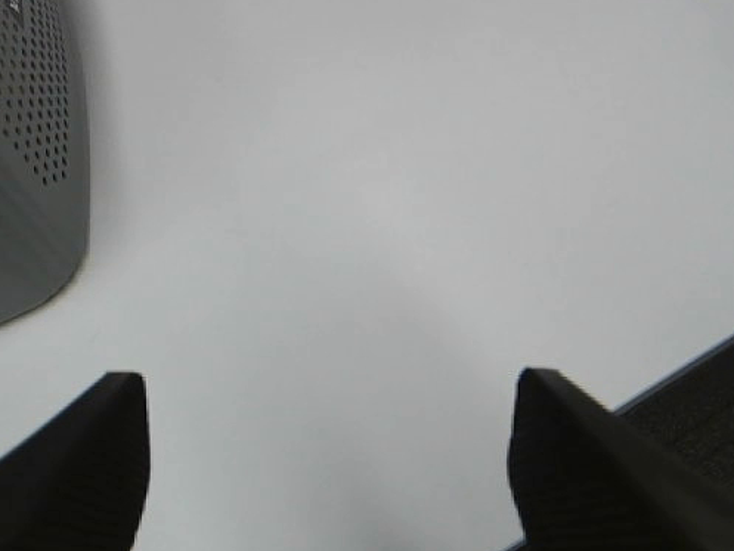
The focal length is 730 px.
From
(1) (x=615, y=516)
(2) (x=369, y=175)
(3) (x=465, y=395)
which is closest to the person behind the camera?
(1) (x=615, y=516)

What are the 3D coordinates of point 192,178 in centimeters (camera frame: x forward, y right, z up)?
(45.6, -11.1, 6.2)

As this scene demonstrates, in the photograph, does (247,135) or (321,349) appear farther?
(247,135)

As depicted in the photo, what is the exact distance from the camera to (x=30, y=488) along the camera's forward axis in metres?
0.081

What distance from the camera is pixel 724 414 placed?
107.9 cm

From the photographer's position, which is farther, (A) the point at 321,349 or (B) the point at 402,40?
(B) the point at 402,40

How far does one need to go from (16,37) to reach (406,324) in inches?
10.63

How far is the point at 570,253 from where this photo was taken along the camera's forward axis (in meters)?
0.394

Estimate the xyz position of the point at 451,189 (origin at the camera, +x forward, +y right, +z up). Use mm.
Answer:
(424, 49, 50)

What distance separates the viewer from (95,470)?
9.5 cm

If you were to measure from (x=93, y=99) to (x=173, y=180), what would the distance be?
0.106 m

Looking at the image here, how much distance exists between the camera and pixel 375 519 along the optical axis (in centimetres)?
34.3

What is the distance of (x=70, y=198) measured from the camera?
0.423 m

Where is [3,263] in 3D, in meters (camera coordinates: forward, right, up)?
(0.376, -0.191, 0.006)

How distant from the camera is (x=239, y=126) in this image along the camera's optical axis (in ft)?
1.546

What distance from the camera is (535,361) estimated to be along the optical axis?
1.211ft

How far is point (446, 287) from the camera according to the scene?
0.395 m

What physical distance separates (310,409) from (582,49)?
0.920 ft

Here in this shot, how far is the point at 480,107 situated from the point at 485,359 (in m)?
0.166

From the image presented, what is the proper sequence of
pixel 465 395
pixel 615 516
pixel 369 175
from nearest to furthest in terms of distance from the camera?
pixel 615 516
pixel 465 395
pixel 369 175

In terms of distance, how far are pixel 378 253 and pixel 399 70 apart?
0.456 ft

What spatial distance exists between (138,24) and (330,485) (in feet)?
1.229
